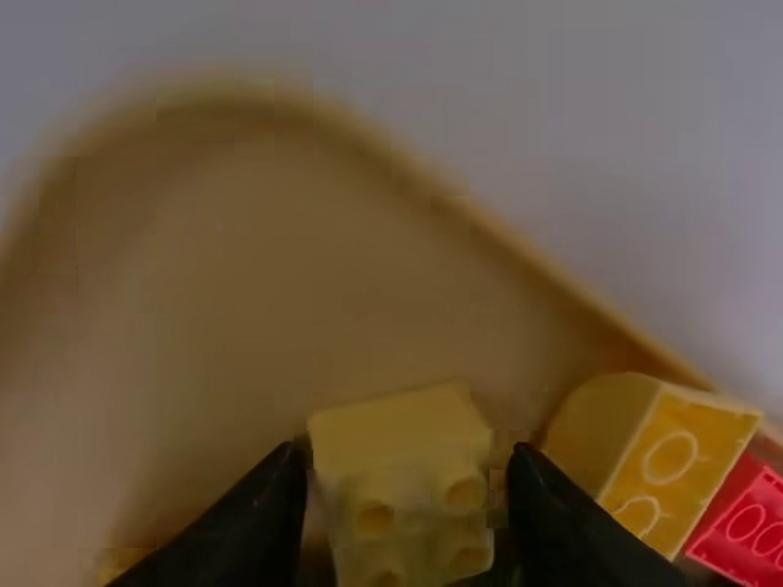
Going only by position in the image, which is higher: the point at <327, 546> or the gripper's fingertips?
The gripper's fingertips
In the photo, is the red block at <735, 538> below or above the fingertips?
Below
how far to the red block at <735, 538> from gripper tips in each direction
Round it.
Right: 10 centimeters / down: 5 centimeters / forward: 2 centimeters
